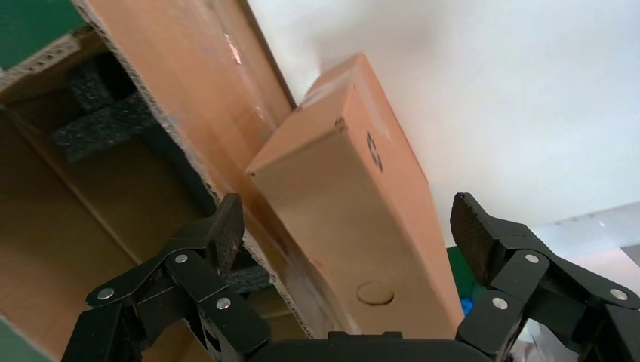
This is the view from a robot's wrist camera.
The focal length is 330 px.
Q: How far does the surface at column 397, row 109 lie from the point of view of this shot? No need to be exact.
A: ~38 centimetres
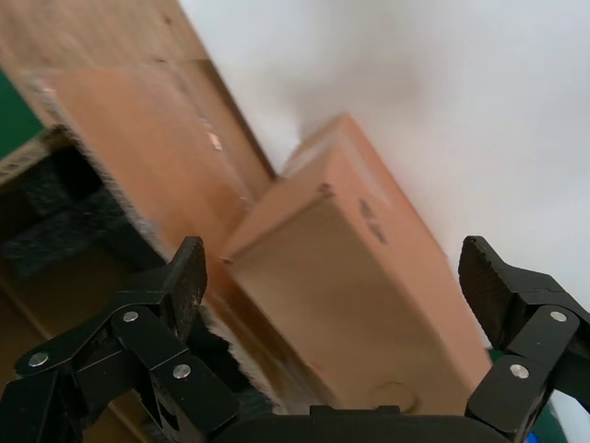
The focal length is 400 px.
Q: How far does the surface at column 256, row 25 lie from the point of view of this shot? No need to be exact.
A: ~33 centimetres
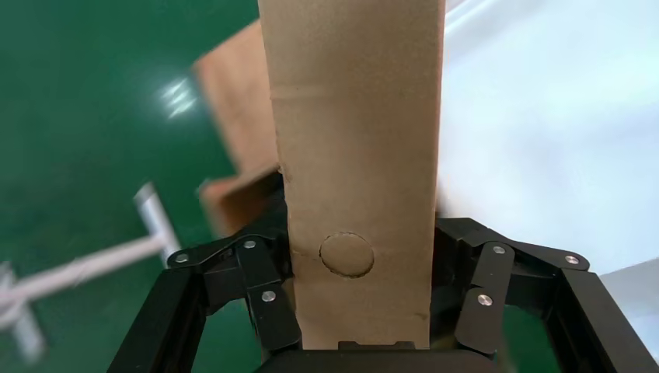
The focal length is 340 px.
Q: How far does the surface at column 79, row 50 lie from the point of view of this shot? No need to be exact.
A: ~69 centimetres
